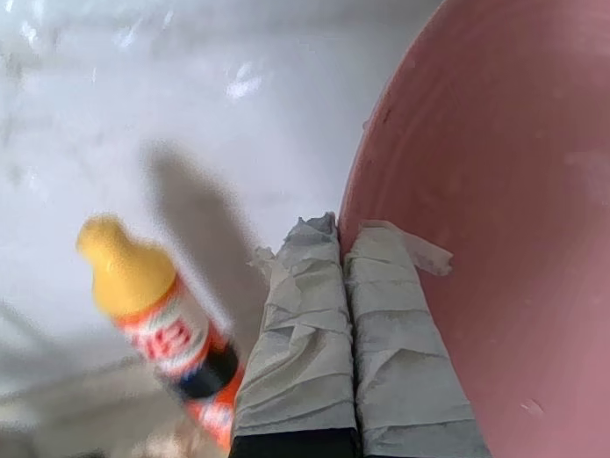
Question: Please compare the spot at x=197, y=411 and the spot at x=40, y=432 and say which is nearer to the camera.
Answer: spot at x=197, y=411

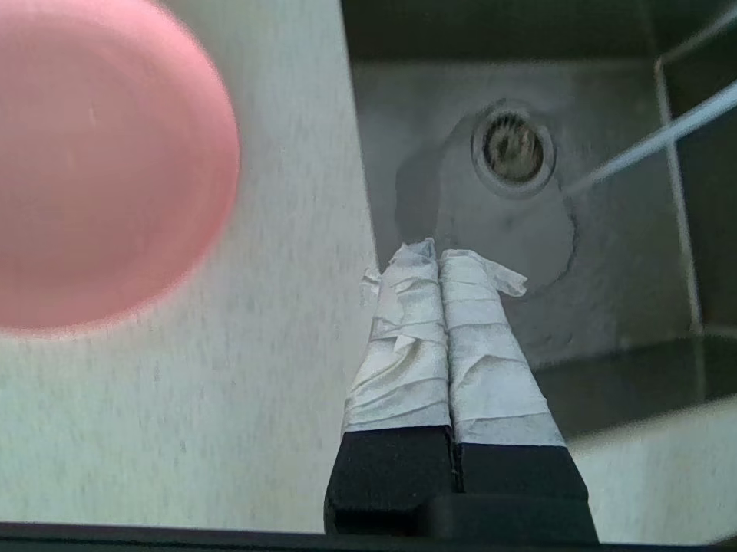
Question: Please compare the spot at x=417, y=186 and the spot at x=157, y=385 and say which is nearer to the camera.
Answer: spot at x=157, y=385

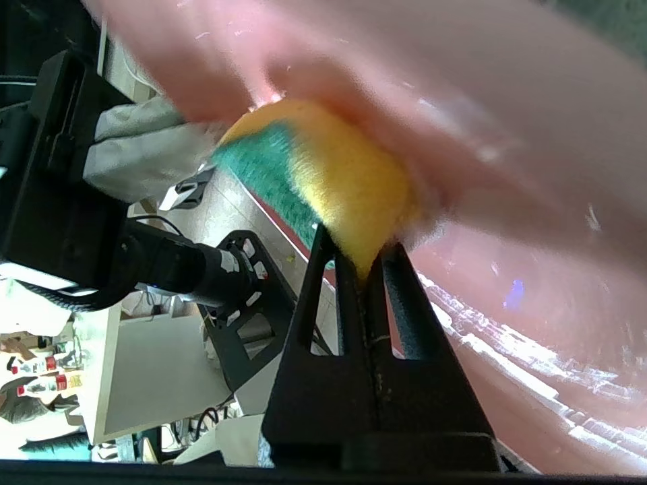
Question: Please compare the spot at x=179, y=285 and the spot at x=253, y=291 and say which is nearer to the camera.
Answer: spot at x=179, y=285

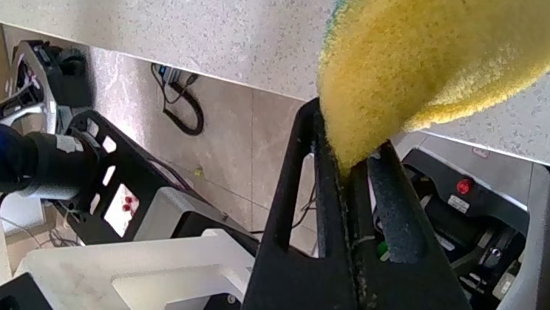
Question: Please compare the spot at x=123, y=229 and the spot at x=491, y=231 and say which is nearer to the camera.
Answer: spot at x=123, y=229

